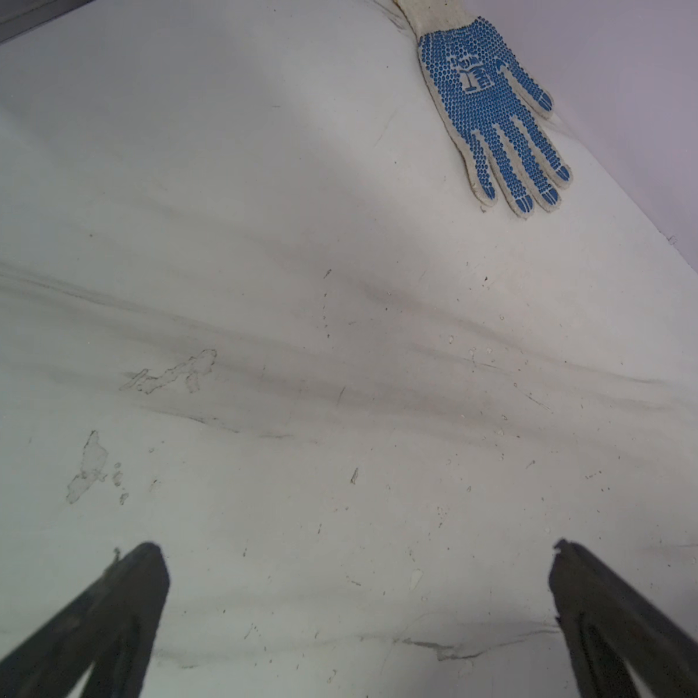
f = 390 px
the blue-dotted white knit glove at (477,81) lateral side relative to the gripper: right
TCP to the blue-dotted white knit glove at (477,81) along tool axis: 35.3 centimeters
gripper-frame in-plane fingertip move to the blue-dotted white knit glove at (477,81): right: 10.1 centimeters, then up: 12.6 centimeters
